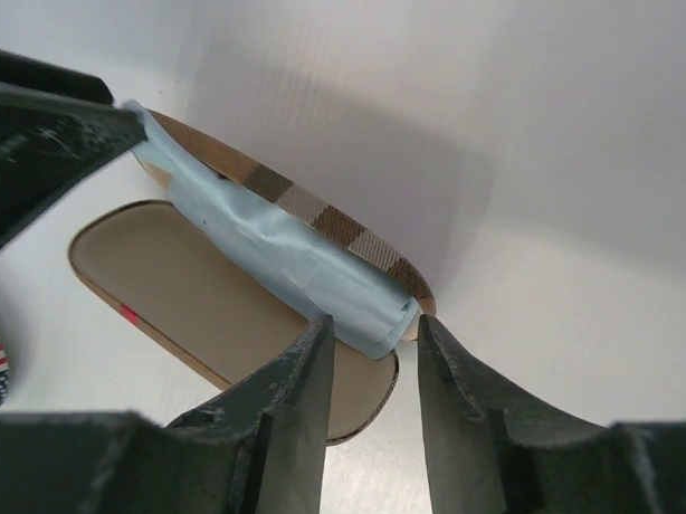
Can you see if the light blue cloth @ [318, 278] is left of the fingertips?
Yes
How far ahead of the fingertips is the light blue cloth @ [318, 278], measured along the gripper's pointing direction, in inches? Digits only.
1.7
